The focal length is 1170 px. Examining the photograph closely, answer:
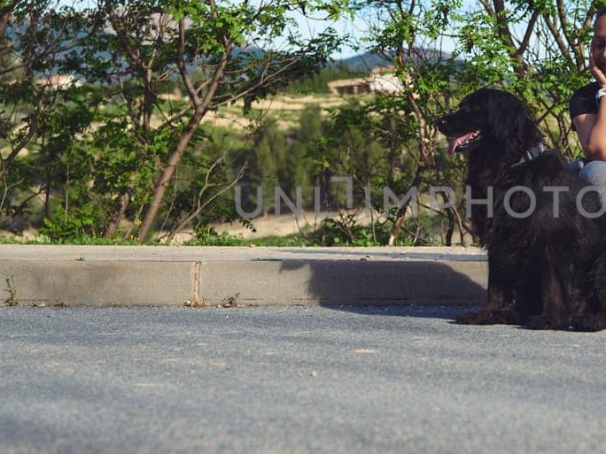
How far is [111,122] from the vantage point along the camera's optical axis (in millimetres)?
11447

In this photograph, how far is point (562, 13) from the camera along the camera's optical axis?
10776 millimetres

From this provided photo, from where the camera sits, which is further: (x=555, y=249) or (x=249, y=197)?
(x=249, y=197)

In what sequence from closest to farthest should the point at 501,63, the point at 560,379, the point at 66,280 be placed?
the point at 560,379 → the point at 66,280 → the point at 501,63

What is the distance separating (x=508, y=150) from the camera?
5.55 m

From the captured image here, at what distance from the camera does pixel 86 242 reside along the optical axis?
10.1m

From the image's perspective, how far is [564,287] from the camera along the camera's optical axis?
219 inches

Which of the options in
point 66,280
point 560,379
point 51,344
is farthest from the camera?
point 66,280

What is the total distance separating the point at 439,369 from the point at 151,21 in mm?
7580

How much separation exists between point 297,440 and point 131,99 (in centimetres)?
864

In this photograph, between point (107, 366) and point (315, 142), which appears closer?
point (107, 366)

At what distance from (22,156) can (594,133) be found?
23.9ft

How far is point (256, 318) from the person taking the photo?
621 cm

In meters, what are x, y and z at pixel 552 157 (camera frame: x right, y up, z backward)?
(1.18, 0.33, -5.43)

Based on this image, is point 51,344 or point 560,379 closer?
point 560,379

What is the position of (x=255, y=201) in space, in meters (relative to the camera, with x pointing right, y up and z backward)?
(-0.47, 0.26, -11.96)

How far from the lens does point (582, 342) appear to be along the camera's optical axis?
5064mm

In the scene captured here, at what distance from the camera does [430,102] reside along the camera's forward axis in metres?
11.1

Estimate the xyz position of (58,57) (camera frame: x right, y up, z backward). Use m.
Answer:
(-2.31, 1.63, -11.45)

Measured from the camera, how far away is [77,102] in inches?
449

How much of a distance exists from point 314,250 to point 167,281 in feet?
5.55

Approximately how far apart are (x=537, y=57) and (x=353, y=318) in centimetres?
550

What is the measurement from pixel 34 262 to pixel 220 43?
14.6ft
